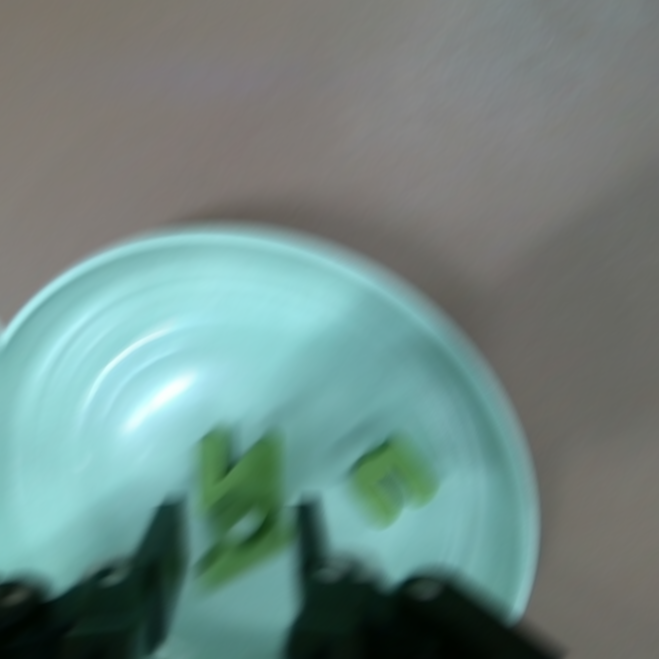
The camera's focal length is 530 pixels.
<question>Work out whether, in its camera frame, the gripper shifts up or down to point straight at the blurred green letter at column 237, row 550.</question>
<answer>Go down.</answer>
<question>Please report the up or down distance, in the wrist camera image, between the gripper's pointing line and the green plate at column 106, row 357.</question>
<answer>Looks like 1.8 inches up.</answer>
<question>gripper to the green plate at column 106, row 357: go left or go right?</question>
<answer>Left, that's it.</answer>
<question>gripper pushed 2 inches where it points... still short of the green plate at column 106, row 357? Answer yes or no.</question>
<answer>No</answer>
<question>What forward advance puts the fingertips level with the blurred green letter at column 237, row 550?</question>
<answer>Still 1.1 inches.</answer>
